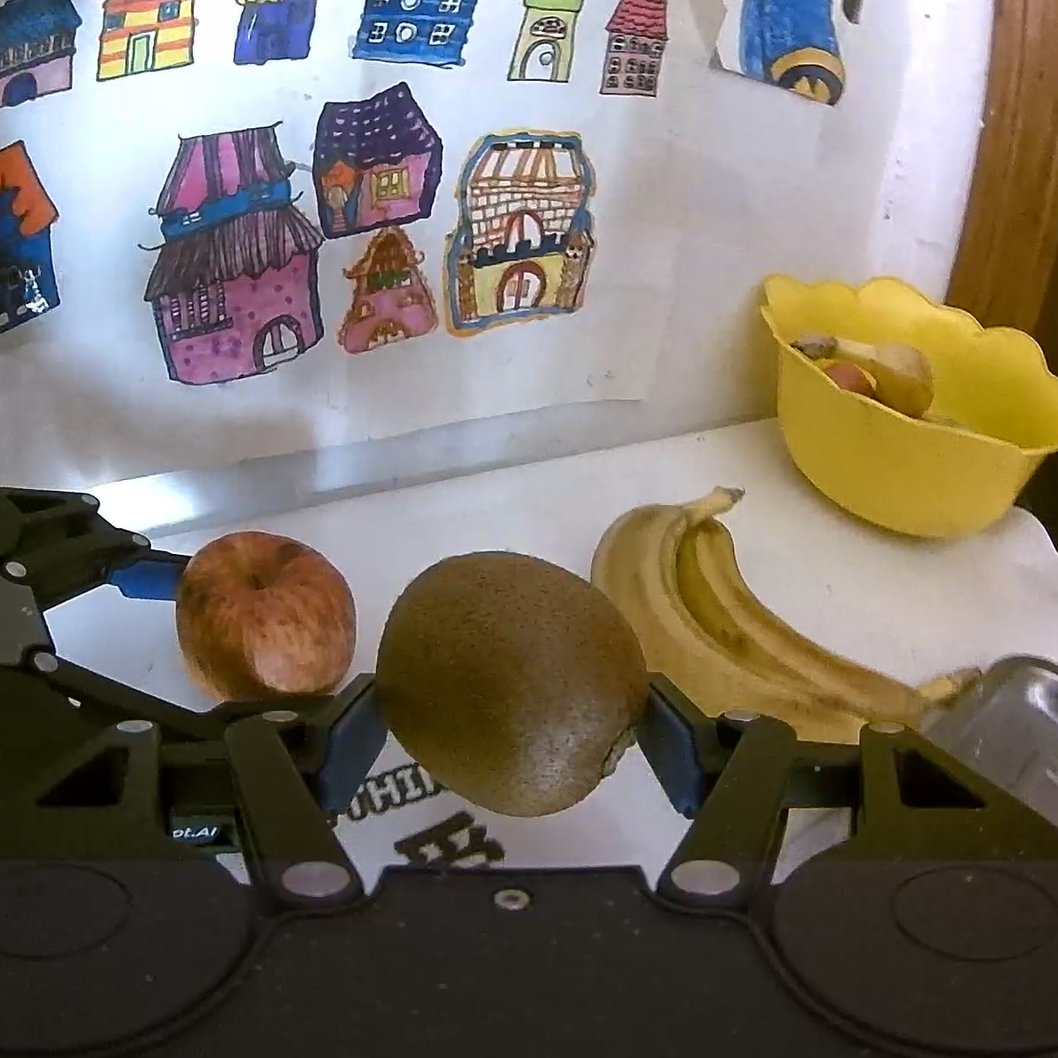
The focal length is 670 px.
The apple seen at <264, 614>, when compared with the yellow bowl seen at <921, 478> in the photo, sits on the left.
Toward the kiwi seen at <511, 675>, the yellow bowl seen at <921, 478> needs a camera-frame move of 21.2 cm to the left, 5.1 cm down and 18.3 cm back.
the depth move for the apple to reach the yellow bowl seen at <921, 478>, relative to the camera, is farther
